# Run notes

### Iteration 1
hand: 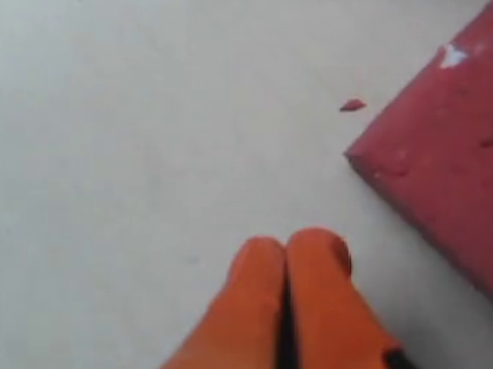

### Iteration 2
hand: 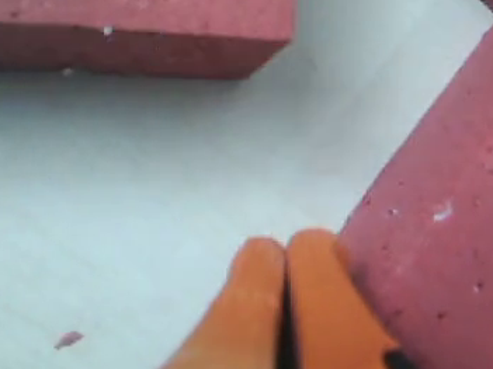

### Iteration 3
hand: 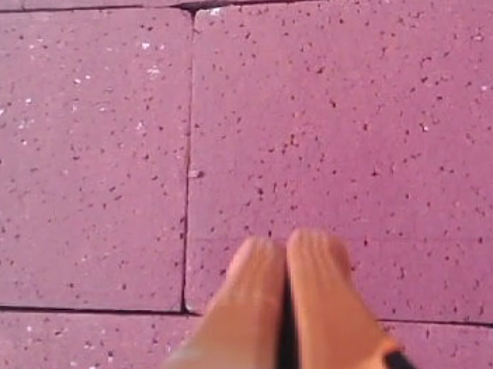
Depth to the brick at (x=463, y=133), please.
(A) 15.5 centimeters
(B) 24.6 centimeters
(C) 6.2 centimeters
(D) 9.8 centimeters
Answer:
B
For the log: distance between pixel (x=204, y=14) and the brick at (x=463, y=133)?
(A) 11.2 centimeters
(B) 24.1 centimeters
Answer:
A
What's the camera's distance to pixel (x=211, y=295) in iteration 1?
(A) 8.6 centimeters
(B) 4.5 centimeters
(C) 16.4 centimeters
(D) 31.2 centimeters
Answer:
C
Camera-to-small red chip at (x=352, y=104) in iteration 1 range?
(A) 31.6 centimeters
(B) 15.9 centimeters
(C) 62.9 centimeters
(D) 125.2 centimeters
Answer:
B
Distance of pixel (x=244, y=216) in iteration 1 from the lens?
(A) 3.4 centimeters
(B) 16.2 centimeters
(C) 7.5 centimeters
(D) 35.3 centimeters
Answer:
B
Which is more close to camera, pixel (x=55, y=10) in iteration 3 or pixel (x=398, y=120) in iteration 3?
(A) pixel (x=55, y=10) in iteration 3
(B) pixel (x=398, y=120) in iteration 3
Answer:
B
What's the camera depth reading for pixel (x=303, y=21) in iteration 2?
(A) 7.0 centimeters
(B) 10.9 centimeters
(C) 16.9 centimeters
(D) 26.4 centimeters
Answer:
C
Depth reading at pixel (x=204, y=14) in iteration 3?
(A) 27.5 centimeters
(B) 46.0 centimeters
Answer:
A
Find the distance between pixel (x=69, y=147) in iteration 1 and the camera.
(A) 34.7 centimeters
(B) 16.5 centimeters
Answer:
B
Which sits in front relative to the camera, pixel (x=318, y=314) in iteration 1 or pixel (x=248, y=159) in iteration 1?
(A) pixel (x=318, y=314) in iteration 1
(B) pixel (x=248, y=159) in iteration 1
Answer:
A
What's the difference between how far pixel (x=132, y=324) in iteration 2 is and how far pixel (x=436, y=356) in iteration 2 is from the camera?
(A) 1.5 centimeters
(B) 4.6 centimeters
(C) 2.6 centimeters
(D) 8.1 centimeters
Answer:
B
